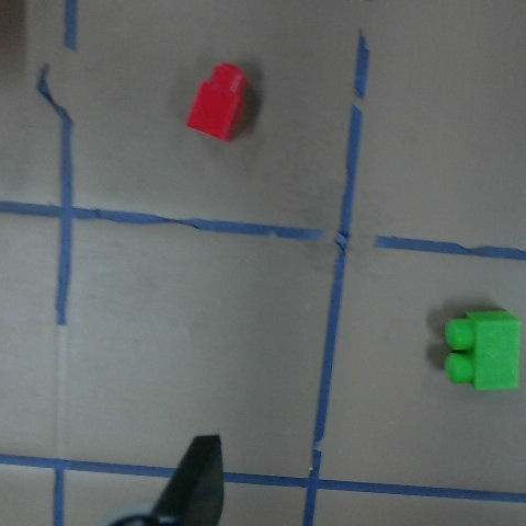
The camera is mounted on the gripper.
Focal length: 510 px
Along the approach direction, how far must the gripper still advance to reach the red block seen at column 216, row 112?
That'd be 252 millimeters.
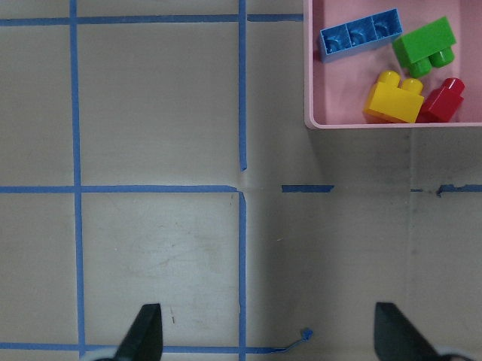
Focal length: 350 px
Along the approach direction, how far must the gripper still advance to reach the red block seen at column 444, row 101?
That'd be 313 millimeters.
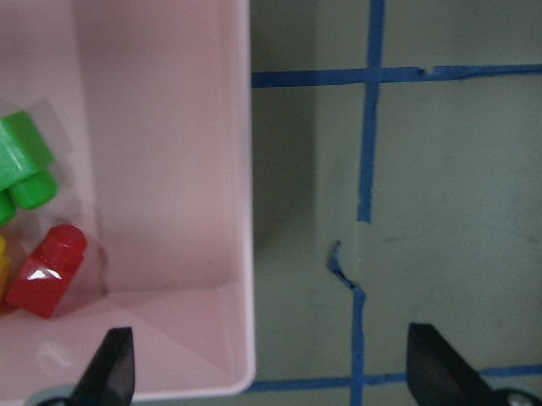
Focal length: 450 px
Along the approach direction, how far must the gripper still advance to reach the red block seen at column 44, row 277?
That'd be 131 millimeters.
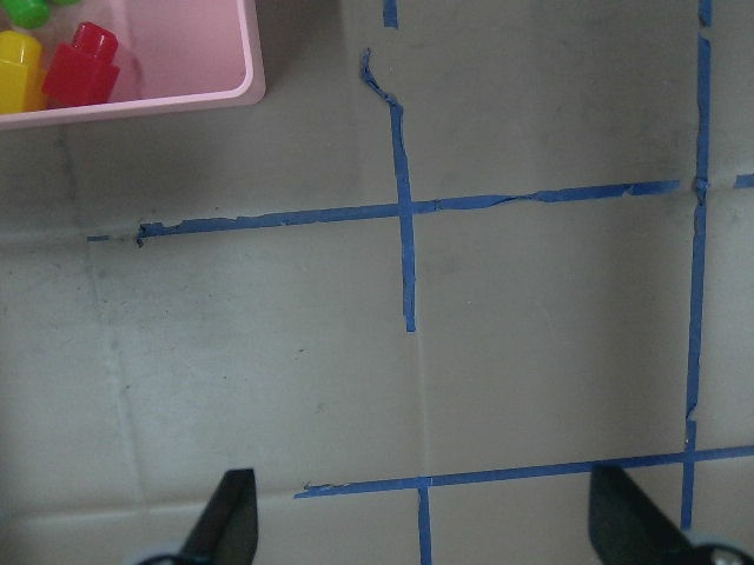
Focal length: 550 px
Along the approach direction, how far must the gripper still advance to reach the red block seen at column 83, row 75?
That'd be 237 millimeters.
